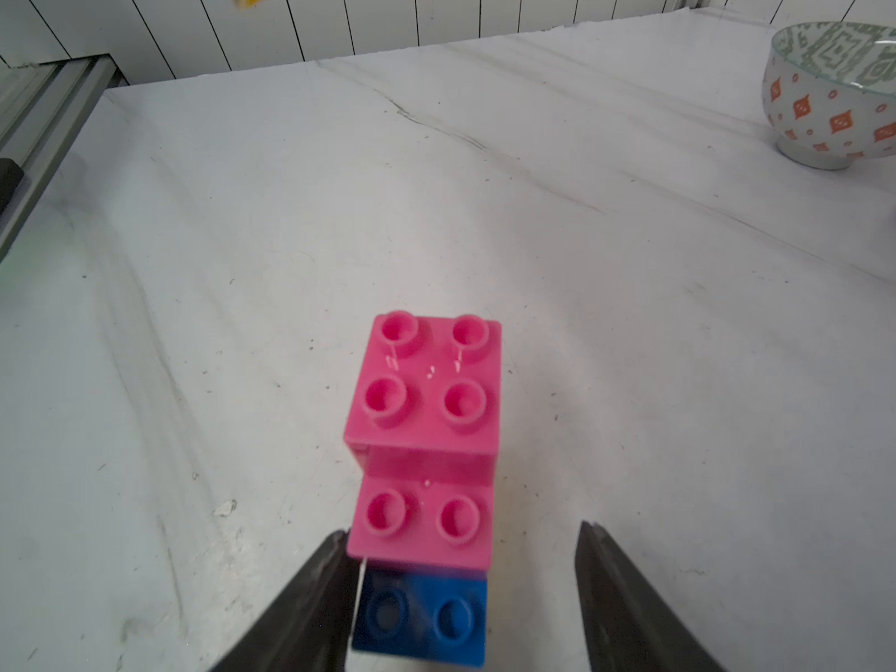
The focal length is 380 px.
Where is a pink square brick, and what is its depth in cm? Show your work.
Position in the image: (421, 428)
Opposite edges: (355, 390), (499, 402)
Span in pixels = √((499 − 355)² + (402 − 390)²) = 144 px
True span ≈ 3.0 cm
Depth = focal length × true span ÷ span in pixels = 380 × 3.0 ÷ 144 = 7.9 cm
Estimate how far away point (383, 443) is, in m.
0.075
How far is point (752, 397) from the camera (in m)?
0.165
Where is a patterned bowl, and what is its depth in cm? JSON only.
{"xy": [866, 89], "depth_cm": 21.0}
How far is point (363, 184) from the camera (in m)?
0.259
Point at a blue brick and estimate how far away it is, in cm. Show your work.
Position in the image: (421, 614)
Opposite edges: (358, 606), (485, 624)
Span in pixels = √((485 − 358)² + (624 − 606)²) = 128 px
True span ≈ 2.8 cm
Depth = focal length × true span ÷ span in pixels = 380 × 2.8 ÷ 128 = 8.3 cm
